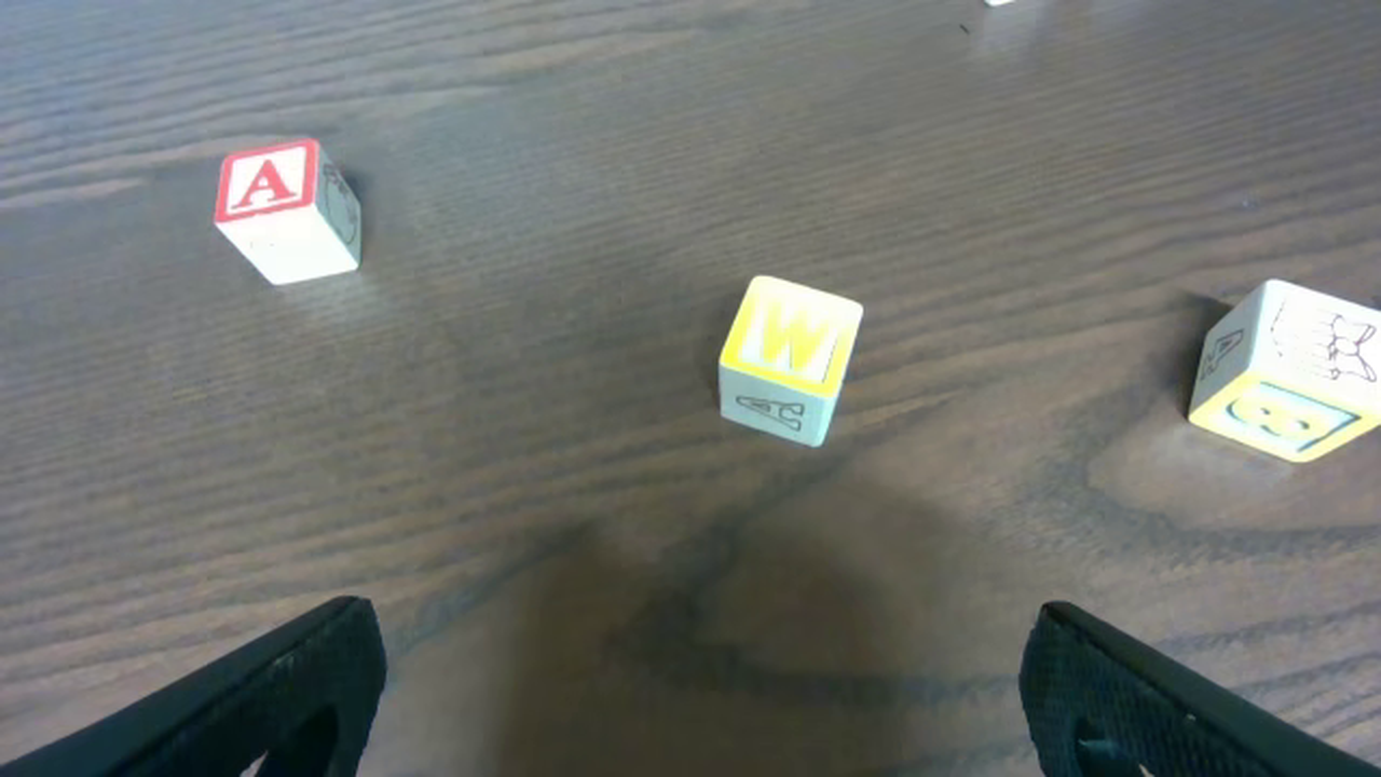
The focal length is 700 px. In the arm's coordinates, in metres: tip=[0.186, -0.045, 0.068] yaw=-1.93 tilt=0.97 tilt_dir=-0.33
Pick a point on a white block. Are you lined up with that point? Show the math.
White block: pixel (1287, 389)
Going straight down, the gripper lands at: (708, 698)
Gap right in the image: about 0.140 m
Gap up in the image: about 0.064 m
Image right, in the arm's axes = (cos(yaw), sin(yaw)) = (cos(-1.93), sin(-1.93)) = (-0.352, -0.936)
Image up, in the arm's axes = (-sin(yaw), cos(yaw)) = (0.936, -0.352)
Move = gap right * image right + gap up * image up = 0.140 * (-0.352, -0.936) + 0.064 * (0.936, -0.352) = (0.011, -0.154) m
New position = tip + move = (0.186, -0.045) + (0.011, -0.154) = (0.197, -0.199) m
Distance to move = sqrt(0.011^2 + (-0.154)^2) = 0.154 m
Lined up (within 0.02 m)? 0.154 >= 0.02, so no
